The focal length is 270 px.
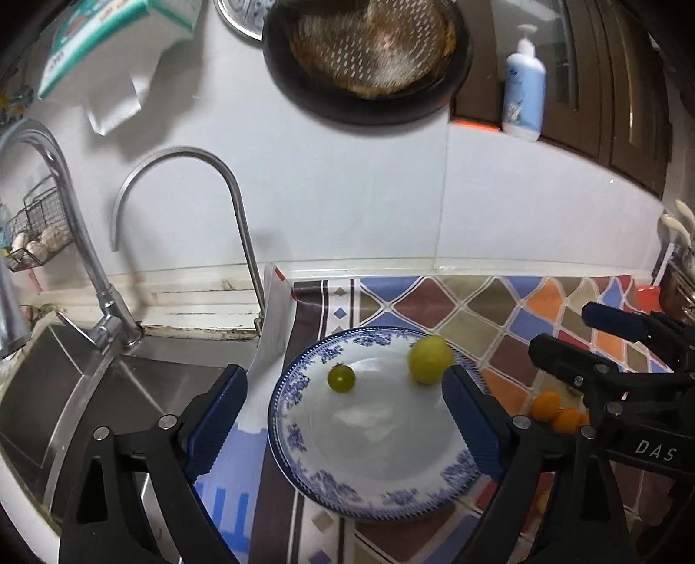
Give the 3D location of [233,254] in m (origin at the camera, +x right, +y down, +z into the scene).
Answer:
(-0.160, -0.059, 0.360)

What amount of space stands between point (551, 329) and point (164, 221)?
1.978 feet

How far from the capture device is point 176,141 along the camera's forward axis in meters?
0.254

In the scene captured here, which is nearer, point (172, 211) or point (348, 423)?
point (348, 423)

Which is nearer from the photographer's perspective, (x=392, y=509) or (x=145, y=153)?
(x=392, y=509)

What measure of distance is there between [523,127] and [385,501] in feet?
1.478

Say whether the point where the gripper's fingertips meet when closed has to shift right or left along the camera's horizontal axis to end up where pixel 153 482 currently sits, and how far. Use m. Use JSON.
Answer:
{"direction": "left", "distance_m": 0.048}

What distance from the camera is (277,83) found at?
222 mm

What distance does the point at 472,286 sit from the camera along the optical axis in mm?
350

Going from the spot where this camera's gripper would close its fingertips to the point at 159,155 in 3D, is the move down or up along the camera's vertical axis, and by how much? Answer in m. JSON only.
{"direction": "up", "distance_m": 0.140}

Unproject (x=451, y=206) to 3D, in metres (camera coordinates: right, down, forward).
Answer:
(0.140, -0.115, 0.315)

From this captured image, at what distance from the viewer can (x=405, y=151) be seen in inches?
10.85

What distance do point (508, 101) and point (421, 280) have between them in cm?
29.4

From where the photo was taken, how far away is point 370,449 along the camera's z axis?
8.21 inches

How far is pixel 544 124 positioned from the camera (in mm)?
275

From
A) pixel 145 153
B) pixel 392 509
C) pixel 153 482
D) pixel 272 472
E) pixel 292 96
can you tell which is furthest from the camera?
pixel 145 153

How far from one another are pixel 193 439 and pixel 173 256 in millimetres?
389

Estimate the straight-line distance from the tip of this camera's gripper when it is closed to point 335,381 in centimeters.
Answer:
13.1

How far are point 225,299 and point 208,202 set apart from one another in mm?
151

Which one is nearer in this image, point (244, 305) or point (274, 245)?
point (274, 245)

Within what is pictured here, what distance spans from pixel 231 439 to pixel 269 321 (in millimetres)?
131

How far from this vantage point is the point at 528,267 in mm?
359

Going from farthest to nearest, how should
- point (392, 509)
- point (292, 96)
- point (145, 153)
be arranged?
point (145, 153) > point (292, 96) > point (392, 509)

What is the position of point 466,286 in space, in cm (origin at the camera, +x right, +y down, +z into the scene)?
(17.3, -1.3, 35.1)

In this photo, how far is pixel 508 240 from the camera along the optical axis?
33.8 cm

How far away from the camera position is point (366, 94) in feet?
0.684

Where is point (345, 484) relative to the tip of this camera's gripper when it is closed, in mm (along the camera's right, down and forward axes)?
(2, 120, 47)
